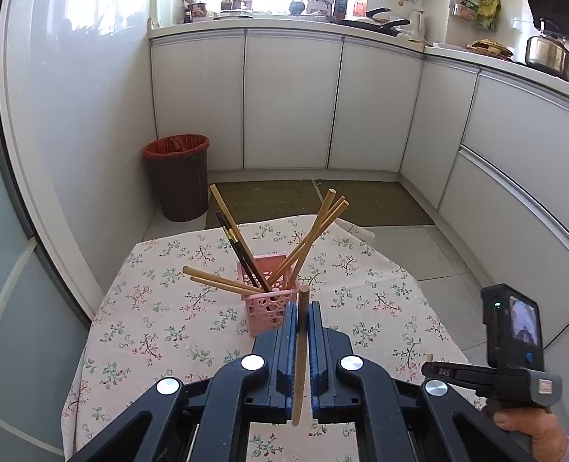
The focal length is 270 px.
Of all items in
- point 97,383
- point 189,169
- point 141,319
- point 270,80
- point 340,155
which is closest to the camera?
point 97,383

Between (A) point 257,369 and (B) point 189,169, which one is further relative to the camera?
(B) point 189,169

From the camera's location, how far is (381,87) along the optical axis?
1.045 metres

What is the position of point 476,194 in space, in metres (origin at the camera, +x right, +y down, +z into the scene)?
(0.677, -0.141, 0.783)

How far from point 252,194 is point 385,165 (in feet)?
2.270

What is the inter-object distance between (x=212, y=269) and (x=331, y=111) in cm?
92.5

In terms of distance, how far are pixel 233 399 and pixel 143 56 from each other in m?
1.162

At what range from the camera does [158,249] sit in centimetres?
52.8

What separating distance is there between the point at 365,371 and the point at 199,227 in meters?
1.017

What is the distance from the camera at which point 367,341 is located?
1.246 ft

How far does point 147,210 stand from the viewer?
1.012 m

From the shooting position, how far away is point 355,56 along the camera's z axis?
952 mm

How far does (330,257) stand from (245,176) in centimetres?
86.1

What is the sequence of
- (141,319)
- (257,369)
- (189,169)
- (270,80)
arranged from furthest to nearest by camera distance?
(270,80) → (189,169) → (141,319) → (257,369)

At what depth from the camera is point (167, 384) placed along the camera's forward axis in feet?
0.211

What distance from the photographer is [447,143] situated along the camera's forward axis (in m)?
0.915

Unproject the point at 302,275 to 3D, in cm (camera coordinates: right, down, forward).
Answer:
(3.2, 8.2, 49.1)

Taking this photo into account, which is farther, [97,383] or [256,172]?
[256,172]

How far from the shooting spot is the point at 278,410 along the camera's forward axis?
6.3 cm

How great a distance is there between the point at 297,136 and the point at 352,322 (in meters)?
0.956

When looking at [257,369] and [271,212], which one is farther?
[271,212]

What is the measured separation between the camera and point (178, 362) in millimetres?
340

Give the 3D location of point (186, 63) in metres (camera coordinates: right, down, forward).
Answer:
(-0.410, -0.682, 0.901)
